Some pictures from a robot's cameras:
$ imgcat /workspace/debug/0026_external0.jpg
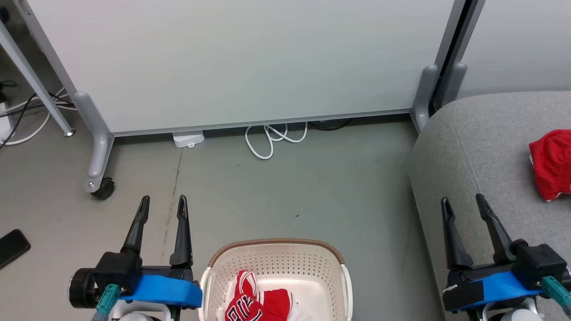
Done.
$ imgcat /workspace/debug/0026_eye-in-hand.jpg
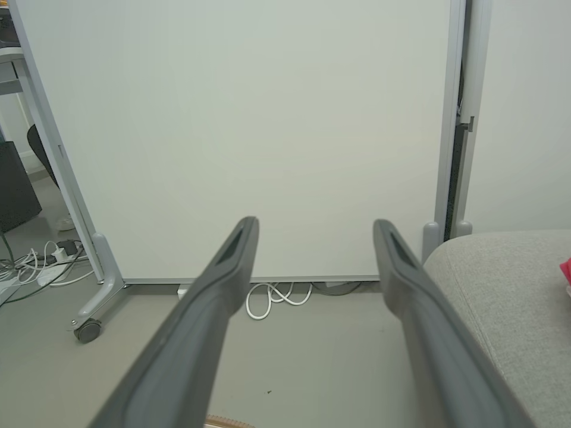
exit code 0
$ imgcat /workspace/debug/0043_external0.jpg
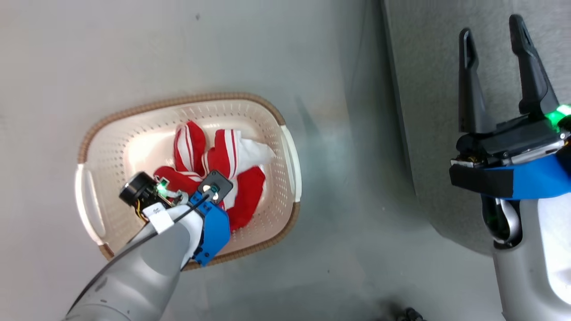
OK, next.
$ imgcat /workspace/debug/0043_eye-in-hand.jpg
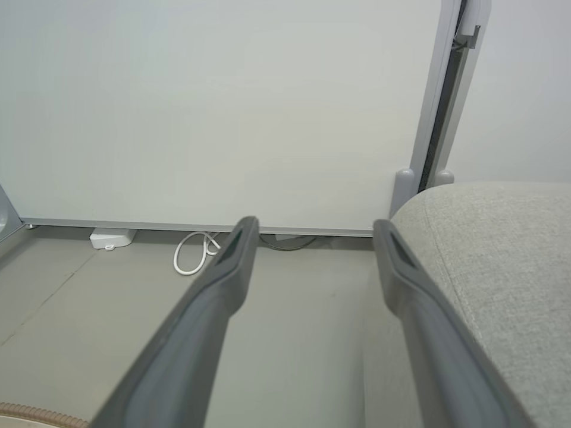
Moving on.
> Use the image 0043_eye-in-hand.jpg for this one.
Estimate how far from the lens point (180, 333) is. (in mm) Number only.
66
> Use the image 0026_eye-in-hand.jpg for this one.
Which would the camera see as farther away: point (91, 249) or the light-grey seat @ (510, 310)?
point (91, 249)
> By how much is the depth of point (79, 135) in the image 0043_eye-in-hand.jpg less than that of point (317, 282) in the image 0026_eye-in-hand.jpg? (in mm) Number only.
304
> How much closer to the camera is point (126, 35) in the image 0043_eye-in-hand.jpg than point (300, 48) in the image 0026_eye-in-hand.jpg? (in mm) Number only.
99
